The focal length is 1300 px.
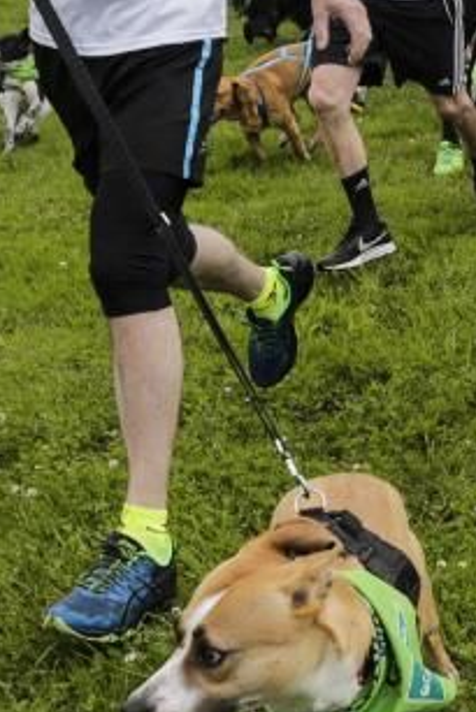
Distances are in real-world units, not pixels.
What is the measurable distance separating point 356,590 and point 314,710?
0.22 m

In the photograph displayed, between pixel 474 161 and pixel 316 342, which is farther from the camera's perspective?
pixel 474 161

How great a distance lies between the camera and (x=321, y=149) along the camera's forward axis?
8871mm

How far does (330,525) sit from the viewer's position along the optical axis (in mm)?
2533

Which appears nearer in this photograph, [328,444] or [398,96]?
[328,444]

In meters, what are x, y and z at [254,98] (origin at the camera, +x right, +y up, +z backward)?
(0.11, 1.70, -8.48)

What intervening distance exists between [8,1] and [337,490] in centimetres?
1507

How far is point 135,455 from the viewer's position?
10.8 ft

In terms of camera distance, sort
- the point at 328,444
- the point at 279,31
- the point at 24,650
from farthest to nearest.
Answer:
the point at 279,31
the point at 328,444
the point at 24,650

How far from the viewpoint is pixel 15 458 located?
4.49m

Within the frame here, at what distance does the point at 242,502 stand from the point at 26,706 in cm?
112

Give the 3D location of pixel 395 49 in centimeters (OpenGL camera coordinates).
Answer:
(80, 156, -653)

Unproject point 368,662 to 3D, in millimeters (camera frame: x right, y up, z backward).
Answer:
(225, -529, -2283)

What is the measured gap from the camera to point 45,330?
564 centimetres

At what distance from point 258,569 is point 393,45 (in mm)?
4739

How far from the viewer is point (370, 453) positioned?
436cm

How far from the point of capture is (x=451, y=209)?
6975 mm

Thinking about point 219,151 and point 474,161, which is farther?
point 219,151

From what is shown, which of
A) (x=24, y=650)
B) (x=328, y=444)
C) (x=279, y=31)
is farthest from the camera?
(x=279, y=31)

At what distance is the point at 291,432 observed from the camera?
4536 millimetres

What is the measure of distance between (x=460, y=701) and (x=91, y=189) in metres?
1.67

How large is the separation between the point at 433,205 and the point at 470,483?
10.7 ft

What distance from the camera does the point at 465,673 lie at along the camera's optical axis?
126 inches
